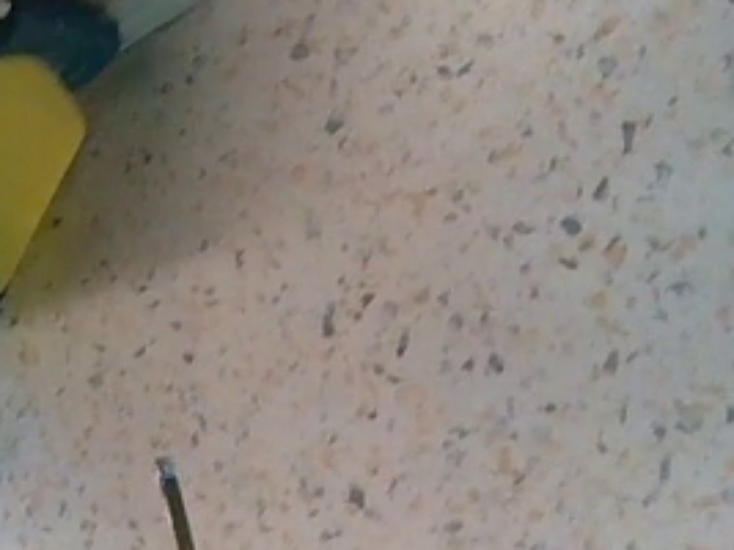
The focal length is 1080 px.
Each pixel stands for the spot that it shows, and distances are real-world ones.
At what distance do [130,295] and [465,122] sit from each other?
8.3cm

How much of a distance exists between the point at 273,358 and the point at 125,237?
0.162 feet

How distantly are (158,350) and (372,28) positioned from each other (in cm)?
7.7

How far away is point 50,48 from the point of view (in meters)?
0.202

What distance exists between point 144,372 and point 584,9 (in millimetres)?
110

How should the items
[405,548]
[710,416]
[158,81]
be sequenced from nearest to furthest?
1. [710,416]
2. [405,548]
3. [158,81]

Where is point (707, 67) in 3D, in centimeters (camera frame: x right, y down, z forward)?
(4.8, -3.0, 16.5)

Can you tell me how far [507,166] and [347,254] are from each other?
0.109 feet

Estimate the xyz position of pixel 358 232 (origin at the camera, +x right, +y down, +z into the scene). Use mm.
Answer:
(-2, -7, 196)

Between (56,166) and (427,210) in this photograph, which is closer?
(56,166)

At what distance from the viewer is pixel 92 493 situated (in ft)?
0.742

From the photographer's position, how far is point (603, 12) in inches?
6.90

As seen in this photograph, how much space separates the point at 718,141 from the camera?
16.3 cm

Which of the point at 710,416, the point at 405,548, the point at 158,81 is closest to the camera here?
the point at 710,416

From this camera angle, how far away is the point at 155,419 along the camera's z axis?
0.717ft

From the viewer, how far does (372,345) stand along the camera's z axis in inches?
7.53

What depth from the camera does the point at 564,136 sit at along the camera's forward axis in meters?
0.176

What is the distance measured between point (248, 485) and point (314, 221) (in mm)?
51

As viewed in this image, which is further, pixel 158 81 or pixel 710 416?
pixel 158 81

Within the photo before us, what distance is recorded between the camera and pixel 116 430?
22.5 centimetres

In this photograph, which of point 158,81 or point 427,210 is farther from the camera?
point 158,81

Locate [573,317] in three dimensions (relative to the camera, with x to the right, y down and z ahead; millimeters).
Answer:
(31, 7, 171)

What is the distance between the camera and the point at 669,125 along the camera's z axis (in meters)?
0.167
